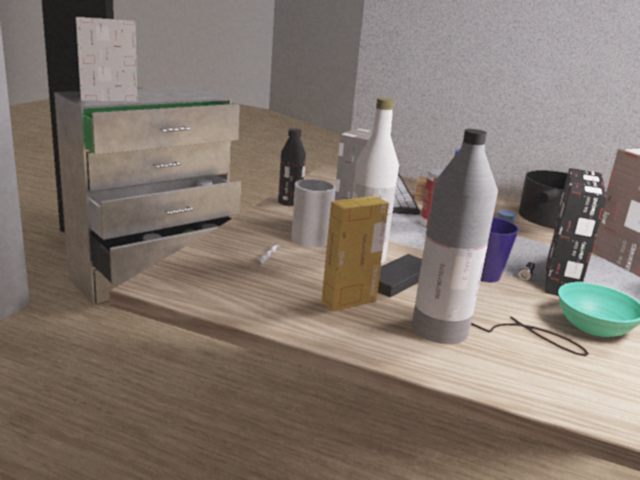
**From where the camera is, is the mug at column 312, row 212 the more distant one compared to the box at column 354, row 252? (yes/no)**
Yes.

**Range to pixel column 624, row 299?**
Looking through the camera, pixel column 624, row 299 is about 1.037 metres away.

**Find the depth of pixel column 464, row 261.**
Seen from the camera, pixel column 464, row 261 lies at a depth of 0.882 metres.

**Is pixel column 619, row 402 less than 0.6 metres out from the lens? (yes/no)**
No.

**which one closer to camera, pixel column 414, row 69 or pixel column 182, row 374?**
In the depth comparison of pixel column 414, row 69 and pixel column 182, row 374, the closer one is pixel column 414, row 69.

